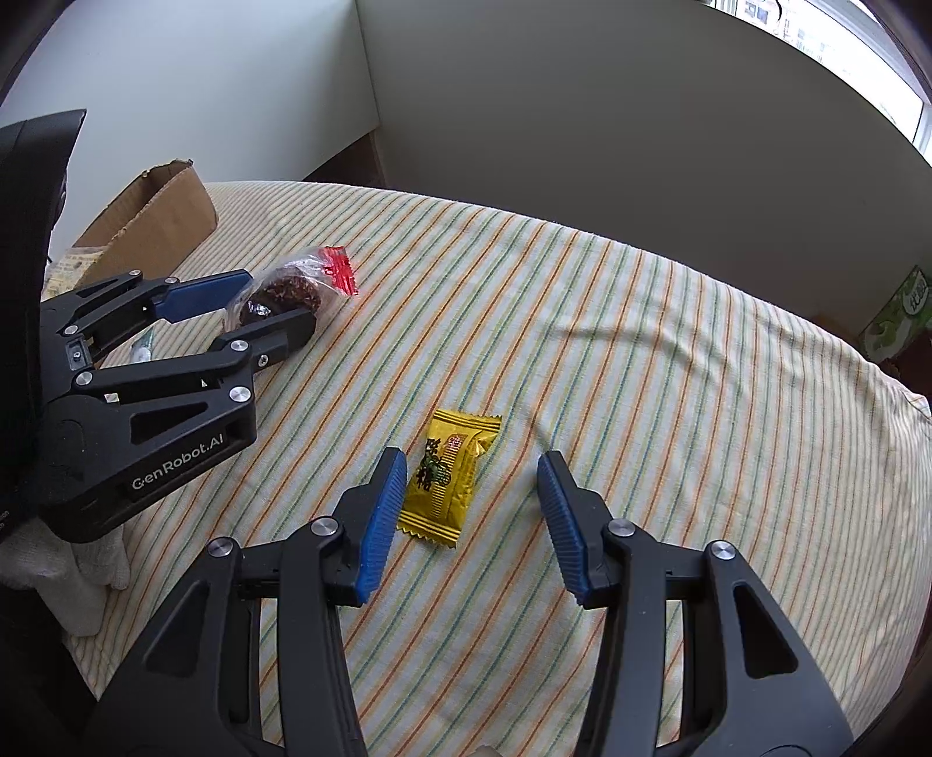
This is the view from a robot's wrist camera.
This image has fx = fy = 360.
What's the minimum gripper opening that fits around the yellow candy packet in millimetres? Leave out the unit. 19
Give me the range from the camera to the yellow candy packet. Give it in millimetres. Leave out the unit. 115
